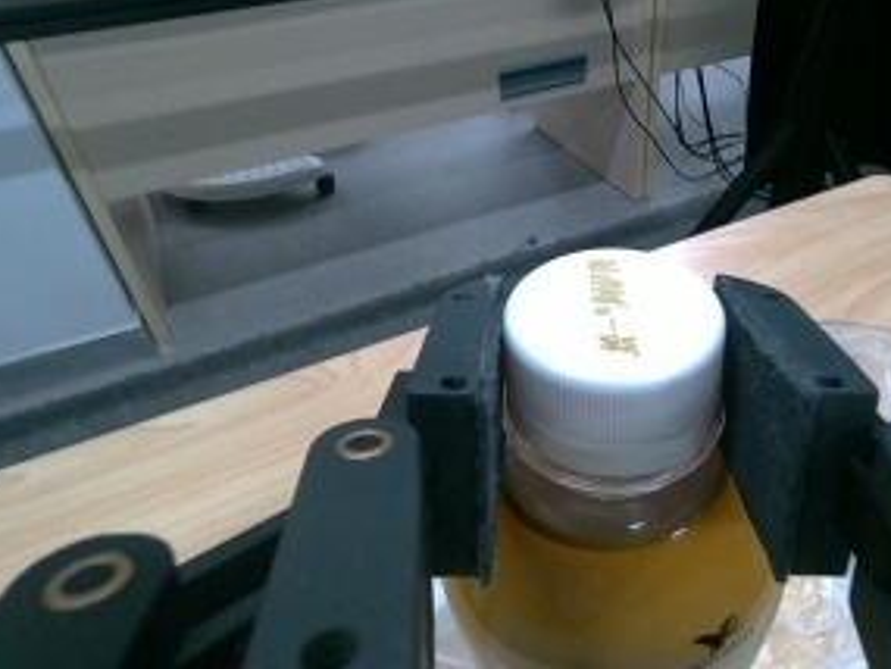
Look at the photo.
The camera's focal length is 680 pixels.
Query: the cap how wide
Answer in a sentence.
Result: The breadth of the cap is about 27 mm.
